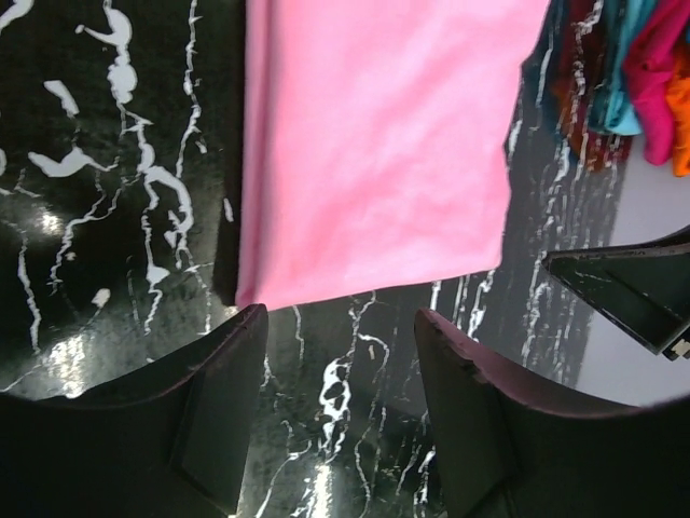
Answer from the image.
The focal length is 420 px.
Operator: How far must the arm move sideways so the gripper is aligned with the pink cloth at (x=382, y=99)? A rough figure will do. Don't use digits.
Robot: Two centimetres to the right.
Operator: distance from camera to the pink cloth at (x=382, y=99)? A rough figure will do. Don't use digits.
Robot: Twenty-one centimetres.
